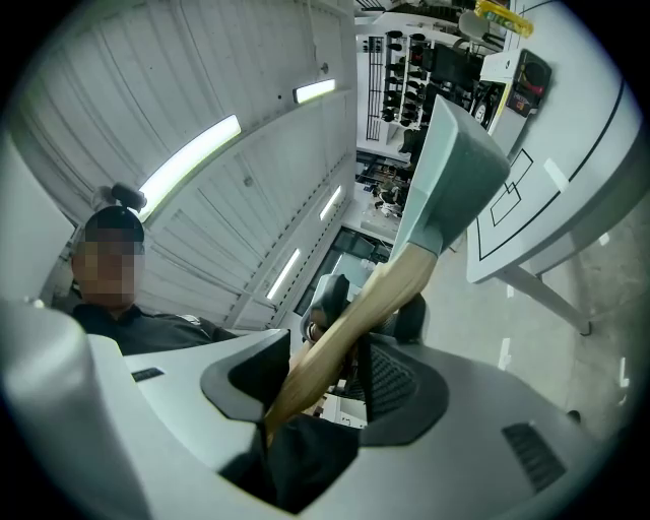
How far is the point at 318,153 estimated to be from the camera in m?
3.037

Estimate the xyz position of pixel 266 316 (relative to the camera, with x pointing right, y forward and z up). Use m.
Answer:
(-1.529, 3.724, -1.536)

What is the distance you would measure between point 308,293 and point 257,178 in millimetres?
3361

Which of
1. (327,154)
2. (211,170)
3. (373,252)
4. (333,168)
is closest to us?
(211,170)

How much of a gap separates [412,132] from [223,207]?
8.568 ft

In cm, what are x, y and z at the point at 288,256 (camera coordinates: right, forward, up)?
(-85.0, 354.8, 3.5)

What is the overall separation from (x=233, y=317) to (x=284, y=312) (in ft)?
6.174

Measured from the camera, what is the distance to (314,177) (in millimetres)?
3328

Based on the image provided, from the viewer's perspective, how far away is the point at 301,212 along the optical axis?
3349 millimetres

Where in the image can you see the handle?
(354, 326)

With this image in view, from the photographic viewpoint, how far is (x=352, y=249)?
4.977m

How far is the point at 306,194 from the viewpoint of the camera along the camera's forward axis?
333.5 cm

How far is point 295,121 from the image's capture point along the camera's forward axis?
2029 millimetres

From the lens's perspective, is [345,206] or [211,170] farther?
[345,206]

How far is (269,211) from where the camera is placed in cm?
252.8

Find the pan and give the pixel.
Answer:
[458,174]

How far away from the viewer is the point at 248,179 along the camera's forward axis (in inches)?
73.00

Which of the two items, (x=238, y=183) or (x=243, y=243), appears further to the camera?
(x=243, y=243)

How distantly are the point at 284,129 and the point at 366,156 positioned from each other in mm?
4900
